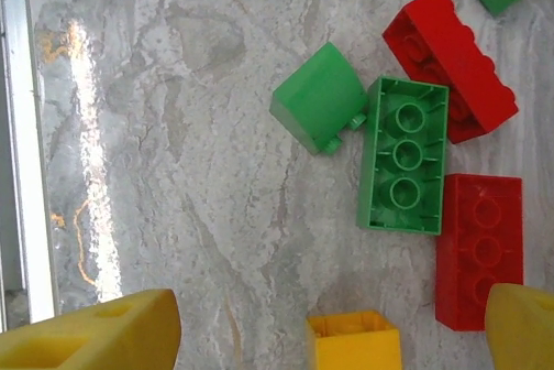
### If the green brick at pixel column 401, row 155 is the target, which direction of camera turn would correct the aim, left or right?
Right

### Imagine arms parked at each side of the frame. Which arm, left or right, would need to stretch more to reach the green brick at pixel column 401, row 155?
Left

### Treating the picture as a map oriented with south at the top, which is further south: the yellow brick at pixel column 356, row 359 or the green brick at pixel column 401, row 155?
The green brick

